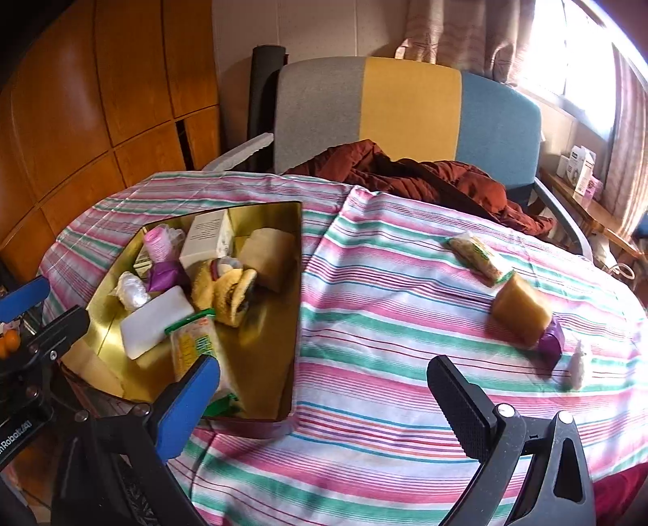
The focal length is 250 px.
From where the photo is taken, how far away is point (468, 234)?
33.3 cm

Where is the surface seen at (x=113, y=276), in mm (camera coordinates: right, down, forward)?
(-296, -10, 259)

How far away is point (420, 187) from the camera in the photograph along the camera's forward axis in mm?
510

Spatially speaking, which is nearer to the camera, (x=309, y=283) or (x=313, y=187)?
(x=309, y=283)

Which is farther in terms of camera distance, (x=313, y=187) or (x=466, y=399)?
(x=313, y=187)

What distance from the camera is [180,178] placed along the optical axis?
0.598 meters

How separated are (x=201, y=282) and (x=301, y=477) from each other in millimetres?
205

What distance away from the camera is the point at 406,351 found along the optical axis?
22.8 centimetres

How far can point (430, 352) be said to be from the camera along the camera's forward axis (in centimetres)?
22.7

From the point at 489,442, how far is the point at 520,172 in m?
1.077

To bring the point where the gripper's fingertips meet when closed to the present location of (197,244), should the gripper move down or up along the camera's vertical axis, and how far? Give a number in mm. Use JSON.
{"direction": "up", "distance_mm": 83}

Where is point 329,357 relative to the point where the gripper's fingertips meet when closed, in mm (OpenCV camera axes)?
(5, 32, 95)

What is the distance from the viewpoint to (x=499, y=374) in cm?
20.2

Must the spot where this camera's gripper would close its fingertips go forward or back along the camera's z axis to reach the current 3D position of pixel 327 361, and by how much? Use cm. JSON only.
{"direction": "forward", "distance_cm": 9.3}

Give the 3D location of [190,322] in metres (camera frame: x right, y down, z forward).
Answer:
(-0.136, 0.040, 0.228)

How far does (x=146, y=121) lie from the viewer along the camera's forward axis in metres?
0.714

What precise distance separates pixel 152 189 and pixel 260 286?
588mm

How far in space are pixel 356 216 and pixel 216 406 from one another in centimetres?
34.6

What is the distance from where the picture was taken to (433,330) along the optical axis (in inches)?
9.62

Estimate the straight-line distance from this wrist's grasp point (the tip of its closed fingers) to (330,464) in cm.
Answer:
10.5

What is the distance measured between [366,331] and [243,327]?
128 mm

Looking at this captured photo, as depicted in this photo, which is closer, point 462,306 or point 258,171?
point 462,306

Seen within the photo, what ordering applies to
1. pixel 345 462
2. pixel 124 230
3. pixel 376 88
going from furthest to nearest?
pixel 376 88 → pixel 124 230 → pixel 345 462

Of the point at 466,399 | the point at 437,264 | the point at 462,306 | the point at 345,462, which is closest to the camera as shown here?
the point at 466,399

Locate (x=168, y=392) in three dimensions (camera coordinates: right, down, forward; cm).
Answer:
(-5.8, 4.1, 7.3)

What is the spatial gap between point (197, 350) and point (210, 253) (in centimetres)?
11.7

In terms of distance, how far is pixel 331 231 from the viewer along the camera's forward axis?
35.9cm
